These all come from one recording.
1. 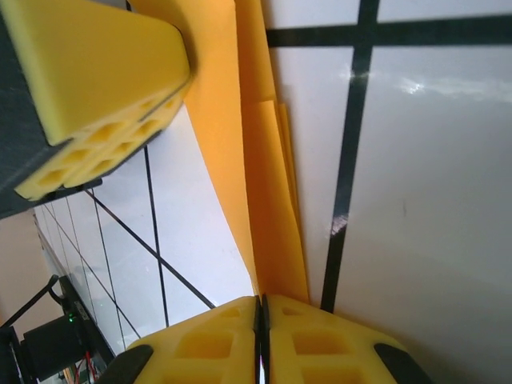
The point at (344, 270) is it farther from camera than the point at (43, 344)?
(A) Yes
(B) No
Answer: B
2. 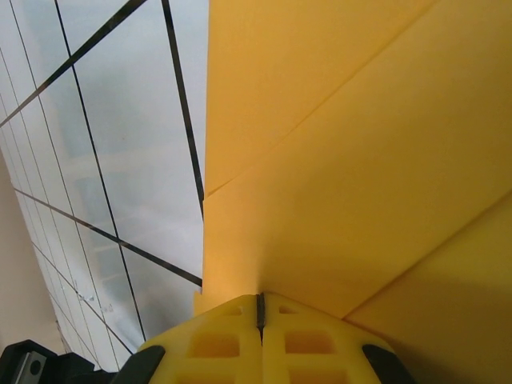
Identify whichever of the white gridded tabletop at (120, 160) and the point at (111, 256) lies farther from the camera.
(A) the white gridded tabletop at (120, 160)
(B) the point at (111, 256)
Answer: B
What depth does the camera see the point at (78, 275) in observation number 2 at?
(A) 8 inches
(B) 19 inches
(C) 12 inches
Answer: C
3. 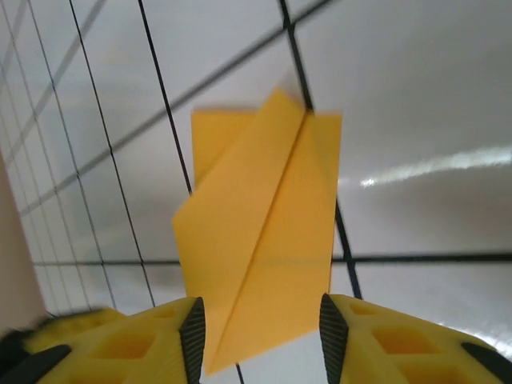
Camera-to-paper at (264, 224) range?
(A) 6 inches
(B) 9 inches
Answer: A
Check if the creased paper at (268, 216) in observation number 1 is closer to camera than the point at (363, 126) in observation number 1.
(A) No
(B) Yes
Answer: A
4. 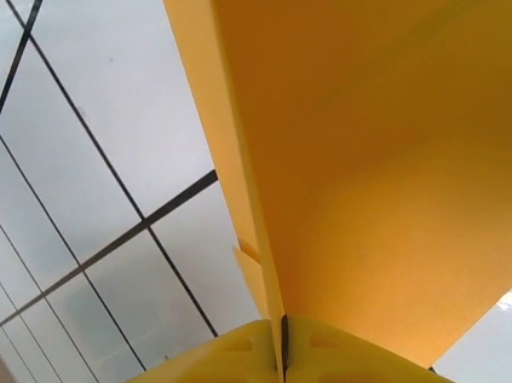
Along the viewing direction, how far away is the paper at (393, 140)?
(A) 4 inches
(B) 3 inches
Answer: A
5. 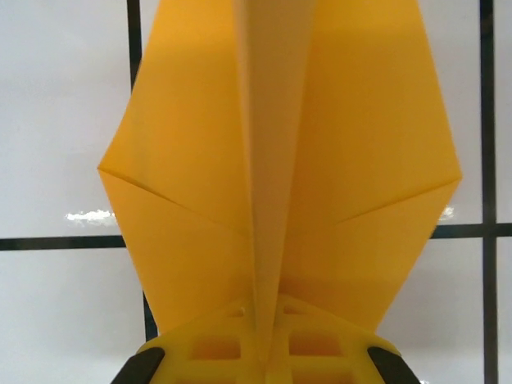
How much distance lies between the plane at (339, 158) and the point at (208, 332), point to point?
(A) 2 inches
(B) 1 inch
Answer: A
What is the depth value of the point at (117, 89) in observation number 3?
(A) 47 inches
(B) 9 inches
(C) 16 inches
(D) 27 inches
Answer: B
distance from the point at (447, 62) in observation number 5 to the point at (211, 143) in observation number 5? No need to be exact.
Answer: 3 inches
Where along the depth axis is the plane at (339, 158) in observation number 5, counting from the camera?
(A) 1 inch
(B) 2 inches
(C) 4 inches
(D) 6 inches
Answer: C
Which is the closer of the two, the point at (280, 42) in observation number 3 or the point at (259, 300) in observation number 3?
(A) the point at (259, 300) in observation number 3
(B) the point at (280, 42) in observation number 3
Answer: B
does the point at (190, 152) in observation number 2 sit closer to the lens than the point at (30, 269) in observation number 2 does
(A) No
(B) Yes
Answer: B
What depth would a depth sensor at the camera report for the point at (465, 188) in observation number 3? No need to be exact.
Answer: 4 inches
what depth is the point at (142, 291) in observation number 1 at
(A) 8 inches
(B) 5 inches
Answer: A
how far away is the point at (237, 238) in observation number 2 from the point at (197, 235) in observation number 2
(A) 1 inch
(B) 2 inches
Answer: A
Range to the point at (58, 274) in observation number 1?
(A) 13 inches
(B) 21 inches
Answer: B
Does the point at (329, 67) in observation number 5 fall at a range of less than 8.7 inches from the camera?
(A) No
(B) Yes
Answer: B
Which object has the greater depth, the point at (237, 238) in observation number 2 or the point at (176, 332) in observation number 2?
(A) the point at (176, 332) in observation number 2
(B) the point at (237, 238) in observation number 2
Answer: B
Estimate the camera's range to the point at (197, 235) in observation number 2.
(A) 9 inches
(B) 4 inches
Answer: B
